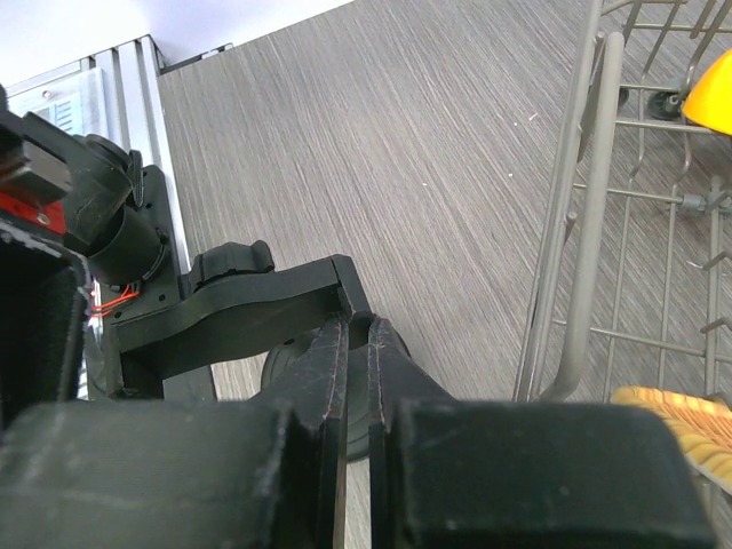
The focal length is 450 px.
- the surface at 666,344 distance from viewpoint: 28.8 centimetres
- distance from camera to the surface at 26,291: 7.7 centimetres
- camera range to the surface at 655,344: 28.9 centimetres
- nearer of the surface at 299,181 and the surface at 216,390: the surface at 216,390
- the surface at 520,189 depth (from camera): 37.3 centimetres
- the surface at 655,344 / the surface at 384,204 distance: 22.6 centimetres
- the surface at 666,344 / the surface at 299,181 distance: 31.4 centimetres
